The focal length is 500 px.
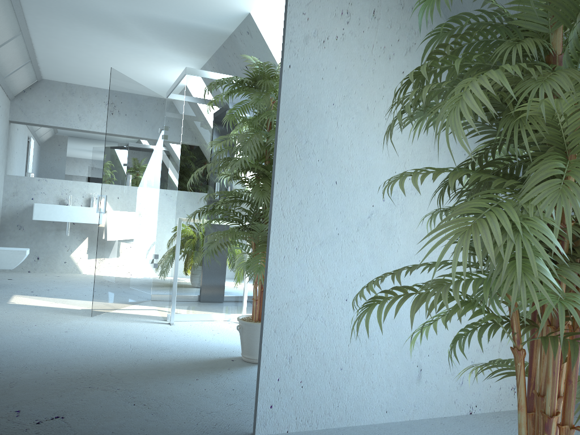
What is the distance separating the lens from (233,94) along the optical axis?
6.65ft

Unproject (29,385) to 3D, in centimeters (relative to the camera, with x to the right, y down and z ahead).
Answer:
(-91, 59, 176)

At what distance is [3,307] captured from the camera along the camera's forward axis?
1.72 metres

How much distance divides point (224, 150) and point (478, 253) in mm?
1311

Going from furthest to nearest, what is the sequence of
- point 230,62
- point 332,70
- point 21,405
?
point 332,70 → point 230,62 → point 21,405

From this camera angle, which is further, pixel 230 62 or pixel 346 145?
pixel 346 145

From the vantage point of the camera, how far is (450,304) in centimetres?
245

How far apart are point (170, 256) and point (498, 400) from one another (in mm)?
1840

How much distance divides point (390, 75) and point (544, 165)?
137cm

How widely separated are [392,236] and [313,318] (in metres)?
0.53

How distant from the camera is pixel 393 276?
1363 mm

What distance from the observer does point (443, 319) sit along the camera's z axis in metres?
1.52

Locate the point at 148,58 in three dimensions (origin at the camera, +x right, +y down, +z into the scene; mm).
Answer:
(-533, -602, 1896)

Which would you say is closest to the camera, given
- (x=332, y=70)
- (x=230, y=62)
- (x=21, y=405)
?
(x=21, y=405)

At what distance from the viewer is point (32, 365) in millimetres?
1763

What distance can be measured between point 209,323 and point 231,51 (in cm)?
109

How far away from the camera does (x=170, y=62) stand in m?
1.93

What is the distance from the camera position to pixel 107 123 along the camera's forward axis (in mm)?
1843

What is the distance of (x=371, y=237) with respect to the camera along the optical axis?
7.45 ft

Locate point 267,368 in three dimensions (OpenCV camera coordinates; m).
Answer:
(-0.09, 0.63, 2.09)

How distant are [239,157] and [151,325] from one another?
2.43 ft

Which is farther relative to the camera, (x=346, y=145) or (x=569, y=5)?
(x=346, y=145)

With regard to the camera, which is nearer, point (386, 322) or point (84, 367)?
point (84, 367)
